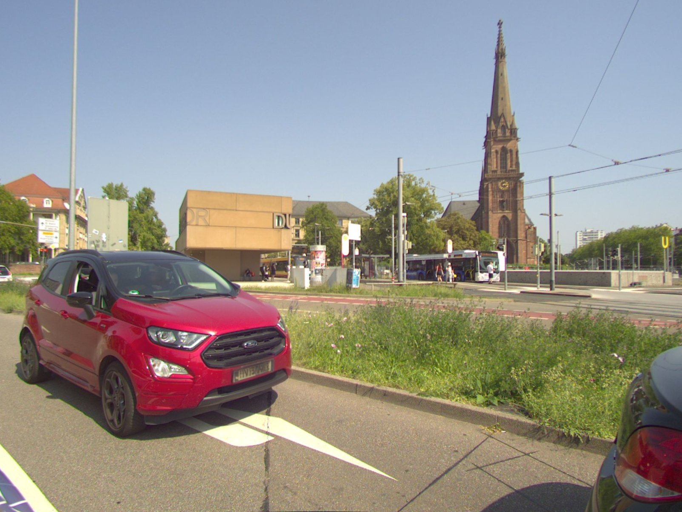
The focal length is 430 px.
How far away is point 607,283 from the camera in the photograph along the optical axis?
37.7 m

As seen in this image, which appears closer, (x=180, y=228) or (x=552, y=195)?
(x=552, y=195)

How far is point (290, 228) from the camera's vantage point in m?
38.1

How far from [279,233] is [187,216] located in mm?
7936

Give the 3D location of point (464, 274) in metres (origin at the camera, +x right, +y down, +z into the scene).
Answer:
(11.12, 1.62, 39.06)

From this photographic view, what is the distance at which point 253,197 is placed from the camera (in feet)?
121

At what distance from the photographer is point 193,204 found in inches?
1366

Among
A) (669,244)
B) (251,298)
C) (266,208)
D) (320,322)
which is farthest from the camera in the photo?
(669,244)

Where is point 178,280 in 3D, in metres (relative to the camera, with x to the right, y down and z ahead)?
(-2.18, 0.32, 5.60)

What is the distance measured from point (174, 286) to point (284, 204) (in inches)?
1301

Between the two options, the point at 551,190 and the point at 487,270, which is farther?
the point at 487,270

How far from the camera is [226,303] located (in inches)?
161

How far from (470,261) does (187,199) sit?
26.1m

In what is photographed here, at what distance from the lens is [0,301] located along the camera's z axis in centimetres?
1313

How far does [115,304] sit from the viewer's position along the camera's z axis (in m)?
3.75

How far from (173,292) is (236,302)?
1.63 m

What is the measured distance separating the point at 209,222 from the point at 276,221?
19.2 feet

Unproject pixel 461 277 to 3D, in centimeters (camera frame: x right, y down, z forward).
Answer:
(1091, 186, 3930)

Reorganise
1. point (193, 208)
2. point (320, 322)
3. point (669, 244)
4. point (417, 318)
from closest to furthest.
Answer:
1. point (417, 318)
2. point (320, 322)
3. point (193, 208)
4. point (669, 244)

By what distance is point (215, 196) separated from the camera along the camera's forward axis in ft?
116

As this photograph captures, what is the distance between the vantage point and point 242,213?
3640 centimetres

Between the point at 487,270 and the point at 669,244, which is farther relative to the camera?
the point at 669,244

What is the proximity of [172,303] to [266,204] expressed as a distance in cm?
3419
